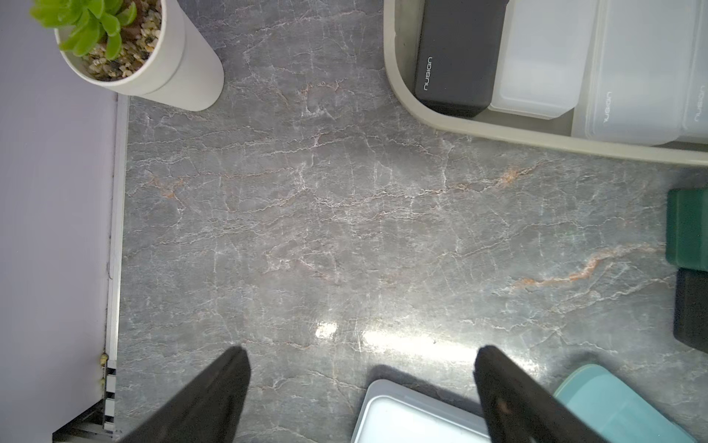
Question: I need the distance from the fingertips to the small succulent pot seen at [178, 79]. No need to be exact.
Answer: The small succulent pot is 25 centimeters away.

